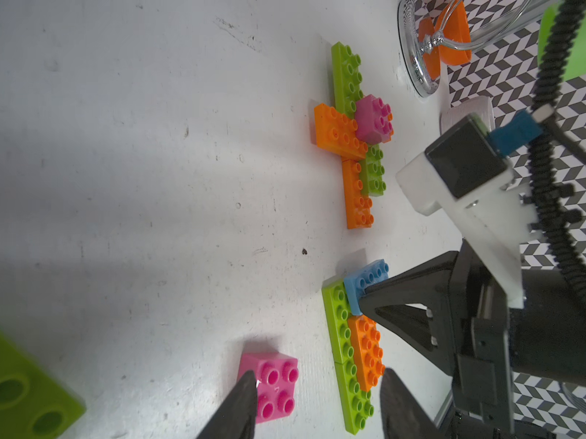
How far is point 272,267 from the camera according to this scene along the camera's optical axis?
0.175 meters

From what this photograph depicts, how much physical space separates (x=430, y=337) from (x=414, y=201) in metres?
0.099

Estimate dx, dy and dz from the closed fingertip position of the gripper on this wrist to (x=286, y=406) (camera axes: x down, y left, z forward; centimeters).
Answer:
(5.4, 0.8, 5.6)

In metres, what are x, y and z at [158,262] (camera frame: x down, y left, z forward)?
(0.021, 0.067, 0.124)

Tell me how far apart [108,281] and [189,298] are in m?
0.037

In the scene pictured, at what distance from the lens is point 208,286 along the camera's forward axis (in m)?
0.141

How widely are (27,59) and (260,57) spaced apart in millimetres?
127

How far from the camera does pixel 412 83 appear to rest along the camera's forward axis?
42.3 centimetres

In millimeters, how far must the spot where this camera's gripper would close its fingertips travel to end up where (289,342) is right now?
91

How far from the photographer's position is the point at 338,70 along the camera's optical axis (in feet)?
0.759

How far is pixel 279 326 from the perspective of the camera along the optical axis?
0.568 feet

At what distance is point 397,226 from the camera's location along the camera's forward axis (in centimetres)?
32.9

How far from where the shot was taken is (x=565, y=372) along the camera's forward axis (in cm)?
11.2

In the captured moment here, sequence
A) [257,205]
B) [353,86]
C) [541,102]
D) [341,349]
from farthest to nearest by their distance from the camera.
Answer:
[353,86] > [341,349] > [257,205] > [541,102]

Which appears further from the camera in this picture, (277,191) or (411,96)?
(411,96)

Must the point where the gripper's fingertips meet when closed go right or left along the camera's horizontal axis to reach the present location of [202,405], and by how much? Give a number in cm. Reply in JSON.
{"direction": "left", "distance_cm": 5.4}

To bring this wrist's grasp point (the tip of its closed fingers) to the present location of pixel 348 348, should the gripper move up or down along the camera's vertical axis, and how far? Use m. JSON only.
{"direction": "down", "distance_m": 0.048}

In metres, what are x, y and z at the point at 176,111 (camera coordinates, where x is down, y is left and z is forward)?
(-0.055, 0.063, 0.140)

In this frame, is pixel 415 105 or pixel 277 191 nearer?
pixel 277 191

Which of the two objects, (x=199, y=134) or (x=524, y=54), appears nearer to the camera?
(x=199, y=134)

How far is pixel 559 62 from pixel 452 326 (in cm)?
13.0

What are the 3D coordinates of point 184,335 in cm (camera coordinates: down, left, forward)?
(5.8, 5.7, 12.8)

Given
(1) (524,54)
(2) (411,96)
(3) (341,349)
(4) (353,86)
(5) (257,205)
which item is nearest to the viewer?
(5) (257,205)

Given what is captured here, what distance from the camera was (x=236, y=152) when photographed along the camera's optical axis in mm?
164

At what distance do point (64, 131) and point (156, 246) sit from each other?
0.185 ft

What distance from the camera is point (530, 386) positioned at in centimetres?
51.8

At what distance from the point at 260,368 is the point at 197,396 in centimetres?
3.5
